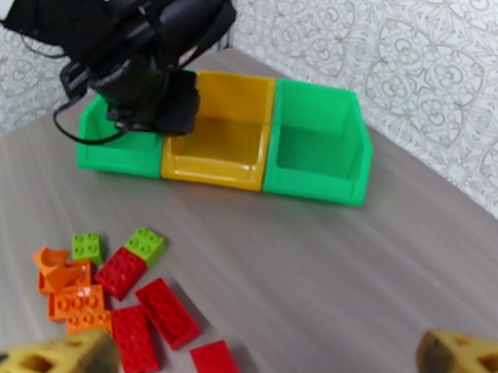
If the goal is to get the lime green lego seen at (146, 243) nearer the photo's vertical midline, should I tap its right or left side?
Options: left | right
left

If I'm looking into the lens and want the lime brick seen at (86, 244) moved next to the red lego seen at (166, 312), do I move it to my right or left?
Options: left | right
left

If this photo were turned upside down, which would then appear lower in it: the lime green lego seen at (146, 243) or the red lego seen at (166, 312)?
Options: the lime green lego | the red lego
the lime green lego

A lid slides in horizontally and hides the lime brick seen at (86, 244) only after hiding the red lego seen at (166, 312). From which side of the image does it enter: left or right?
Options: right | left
right

